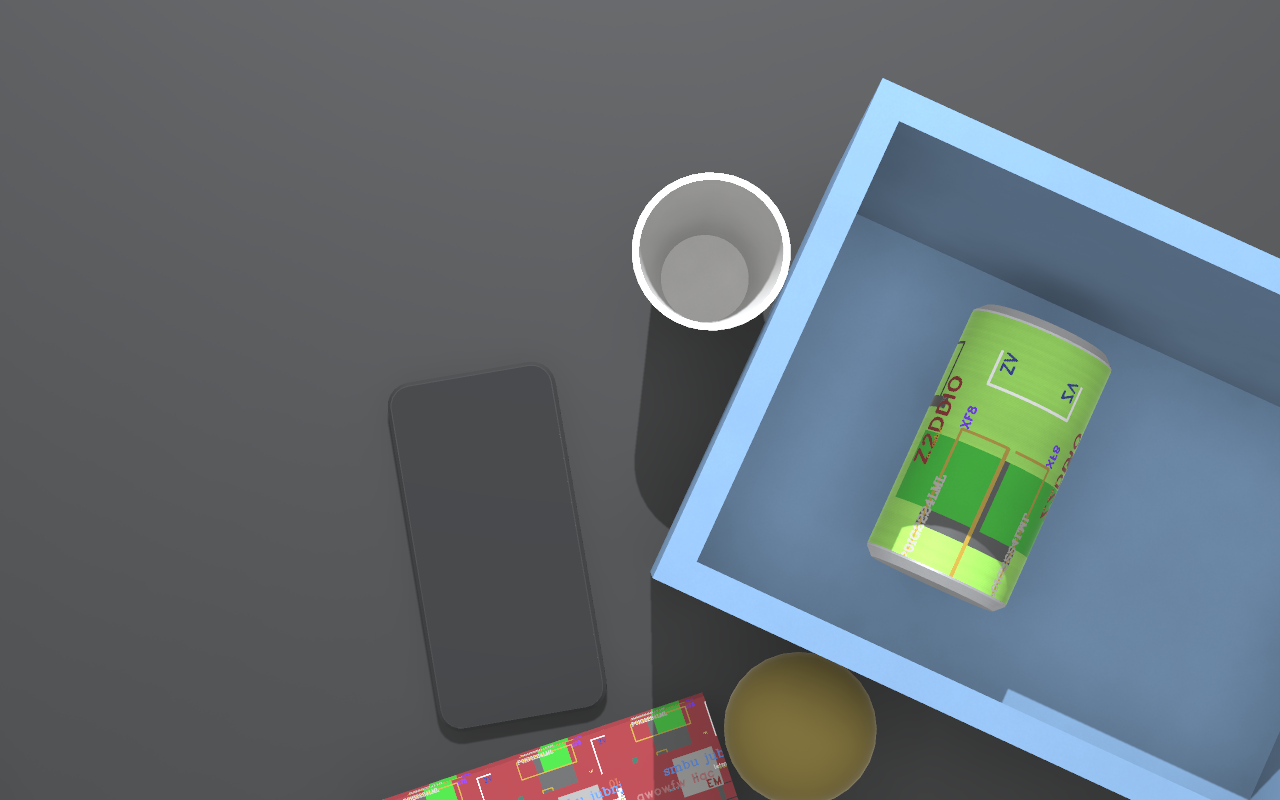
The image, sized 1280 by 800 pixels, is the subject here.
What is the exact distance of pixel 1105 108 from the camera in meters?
1.06

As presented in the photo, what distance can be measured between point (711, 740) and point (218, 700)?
22.5cm

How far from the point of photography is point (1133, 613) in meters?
1.04

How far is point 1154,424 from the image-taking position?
3.427 feet

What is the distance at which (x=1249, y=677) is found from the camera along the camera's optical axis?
1037mm

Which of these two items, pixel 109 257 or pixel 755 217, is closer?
pixel 755 217

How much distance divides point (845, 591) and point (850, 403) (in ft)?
0.28

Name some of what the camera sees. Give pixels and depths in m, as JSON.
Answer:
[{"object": "cup", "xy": [711, 251], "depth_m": 1.049}]

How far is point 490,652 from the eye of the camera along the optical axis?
3.389 ft

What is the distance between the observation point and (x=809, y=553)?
3.415ft

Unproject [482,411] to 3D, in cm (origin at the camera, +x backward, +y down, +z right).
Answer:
(-104.0, 0.5, -7.1)

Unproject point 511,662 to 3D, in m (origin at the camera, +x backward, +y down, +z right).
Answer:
(-1.033, 0.118, -0.058)

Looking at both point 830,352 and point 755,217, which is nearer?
point 755,217

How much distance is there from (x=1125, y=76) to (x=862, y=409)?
0.646ft

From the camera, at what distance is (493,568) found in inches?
40.76

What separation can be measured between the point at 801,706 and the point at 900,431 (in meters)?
0.14

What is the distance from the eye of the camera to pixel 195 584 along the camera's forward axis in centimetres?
104.3
